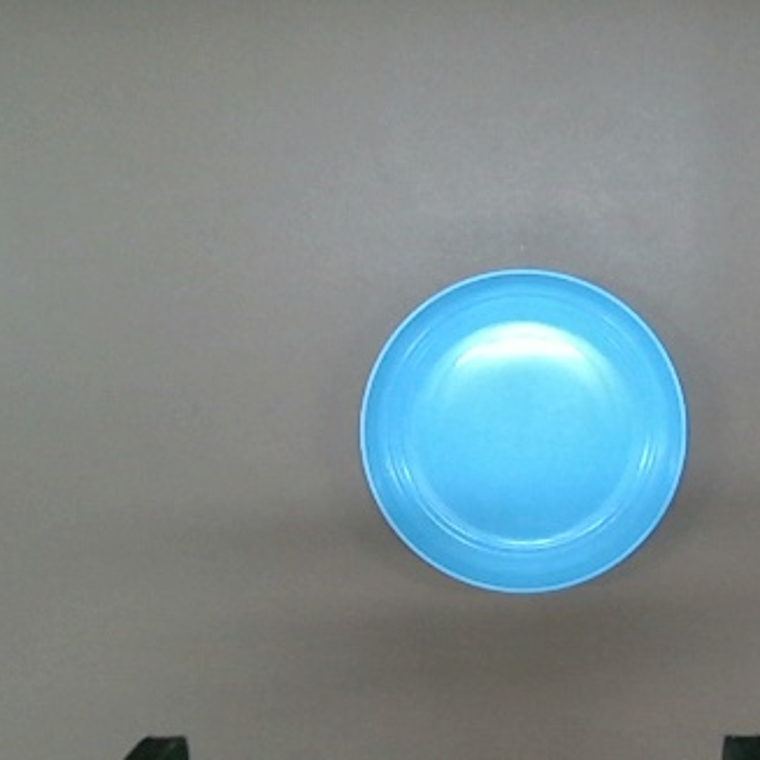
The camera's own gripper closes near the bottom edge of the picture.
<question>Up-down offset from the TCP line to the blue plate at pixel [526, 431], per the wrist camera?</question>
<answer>Up by 1.7 centimetres</answer>
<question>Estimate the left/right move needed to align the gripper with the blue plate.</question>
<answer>Right by 1.6 centimetres</answer>
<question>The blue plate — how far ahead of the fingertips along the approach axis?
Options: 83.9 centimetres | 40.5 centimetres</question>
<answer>40.5 centimetres</answer>
